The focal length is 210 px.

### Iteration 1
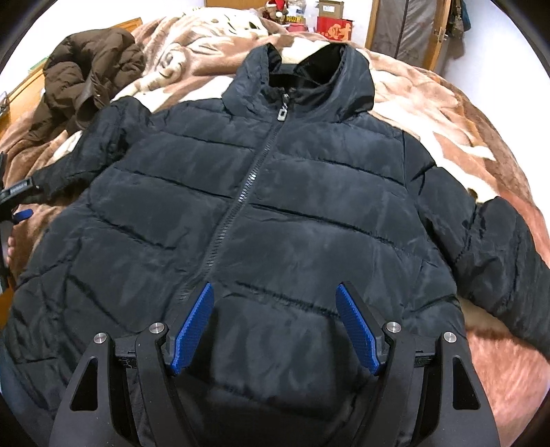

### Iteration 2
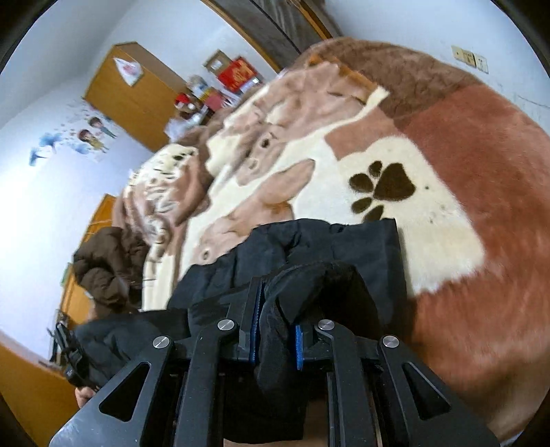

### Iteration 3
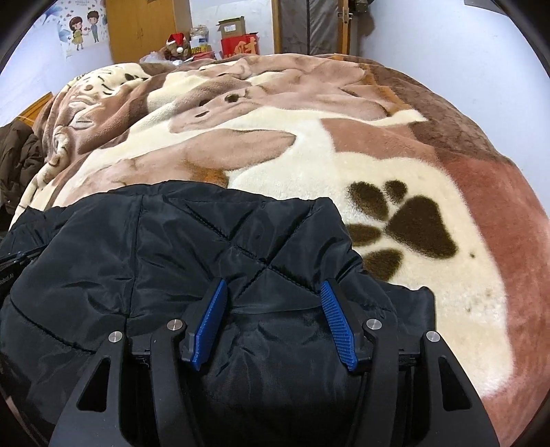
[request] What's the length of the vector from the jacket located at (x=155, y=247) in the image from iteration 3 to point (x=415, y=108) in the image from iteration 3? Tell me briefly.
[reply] 45.6 cm
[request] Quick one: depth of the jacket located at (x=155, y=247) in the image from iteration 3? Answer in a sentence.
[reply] I'd estimate 13.3 cm.
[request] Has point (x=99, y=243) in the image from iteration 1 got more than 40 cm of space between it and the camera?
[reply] No.
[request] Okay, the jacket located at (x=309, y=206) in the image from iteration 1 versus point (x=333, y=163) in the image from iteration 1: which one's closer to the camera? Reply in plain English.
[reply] Going with the jacket located at (x=309, y=206) in the image from iteration 1.
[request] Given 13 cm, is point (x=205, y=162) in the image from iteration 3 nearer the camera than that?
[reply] No.
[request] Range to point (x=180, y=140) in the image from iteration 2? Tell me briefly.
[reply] Roughly 96.6 cm.
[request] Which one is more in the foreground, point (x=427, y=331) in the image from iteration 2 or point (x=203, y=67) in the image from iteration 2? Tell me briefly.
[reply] Going with point (x=427, y=331) in the image from iteration 2.
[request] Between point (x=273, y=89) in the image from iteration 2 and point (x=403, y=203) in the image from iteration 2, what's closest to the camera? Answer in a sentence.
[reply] Point (x=403, y=203) in the image from iteration 2 is nearer the lens.
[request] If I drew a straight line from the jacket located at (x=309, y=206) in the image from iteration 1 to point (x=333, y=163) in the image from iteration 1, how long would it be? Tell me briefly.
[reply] 7.2 cm or so.
